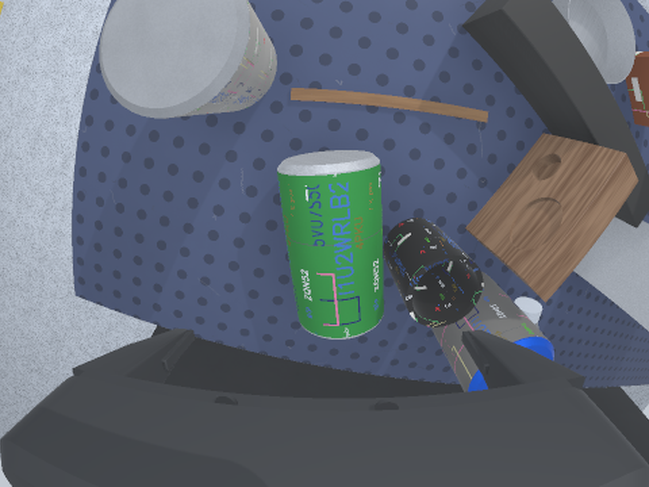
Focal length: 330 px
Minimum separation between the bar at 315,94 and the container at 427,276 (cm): 8.4
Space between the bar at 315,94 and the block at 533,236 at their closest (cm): 5.0
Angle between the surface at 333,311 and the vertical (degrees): 78
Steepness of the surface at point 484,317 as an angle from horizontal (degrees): 90
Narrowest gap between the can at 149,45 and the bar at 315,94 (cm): 1.4
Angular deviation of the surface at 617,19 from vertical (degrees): 6
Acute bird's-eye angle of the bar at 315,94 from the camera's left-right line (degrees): 3
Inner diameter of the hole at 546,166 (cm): 2.8
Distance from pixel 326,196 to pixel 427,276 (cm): 13.0
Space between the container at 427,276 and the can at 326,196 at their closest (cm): 0.7
